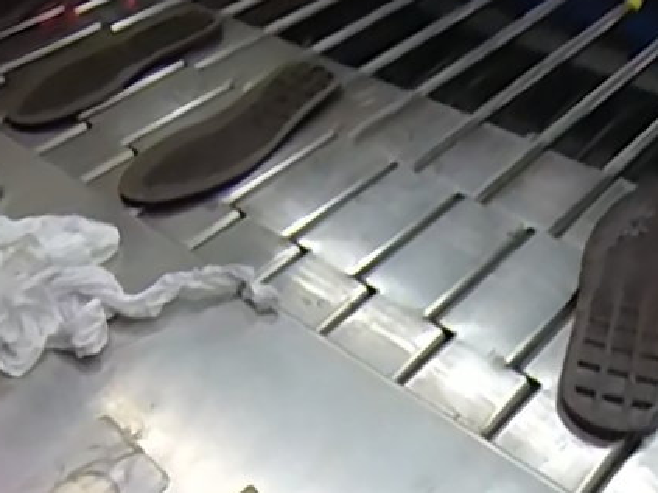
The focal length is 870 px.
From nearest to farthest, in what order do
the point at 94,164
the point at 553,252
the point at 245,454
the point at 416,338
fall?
the point at 245,454 < the point at 416,338 < the point at 553,252 < the point at 94,164

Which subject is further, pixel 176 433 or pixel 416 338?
pixel 416 338

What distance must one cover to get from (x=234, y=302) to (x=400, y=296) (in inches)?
4.92

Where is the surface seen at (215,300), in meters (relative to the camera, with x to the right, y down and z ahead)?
(-0.070, 0.034, 0.536)

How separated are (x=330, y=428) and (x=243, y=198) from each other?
0.919ft

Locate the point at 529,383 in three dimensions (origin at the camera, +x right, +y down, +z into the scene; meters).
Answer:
(0.125, 0.085, 0.542)

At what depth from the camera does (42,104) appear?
0.809 m

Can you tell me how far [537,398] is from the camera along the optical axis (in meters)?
0.531

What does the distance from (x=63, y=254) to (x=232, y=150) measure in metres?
0.232

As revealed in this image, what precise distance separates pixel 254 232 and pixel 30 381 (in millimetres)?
222

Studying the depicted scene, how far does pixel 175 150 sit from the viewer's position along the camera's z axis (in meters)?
0.749

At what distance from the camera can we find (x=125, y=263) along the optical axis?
0.574 m

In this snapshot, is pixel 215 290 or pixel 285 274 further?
pixel 285 274

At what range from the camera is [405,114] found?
2.593 feet

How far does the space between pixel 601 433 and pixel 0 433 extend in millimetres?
343

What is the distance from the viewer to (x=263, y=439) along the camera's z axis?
1.497ft

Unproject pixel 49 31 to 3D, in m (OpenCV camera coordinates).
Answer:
(-0.313, -0.240, 0.966)

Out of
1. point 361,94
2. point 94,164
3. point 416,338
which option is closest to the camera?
point 416,338

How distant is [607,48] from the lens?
902 millimetres

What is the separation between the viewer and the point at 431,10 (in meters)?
0.970

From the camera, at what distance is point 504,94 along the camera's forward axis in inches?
32.21

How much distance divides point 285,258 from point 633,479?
0.937 ft

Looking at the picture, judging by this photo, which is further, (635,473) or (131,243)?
(131,243)
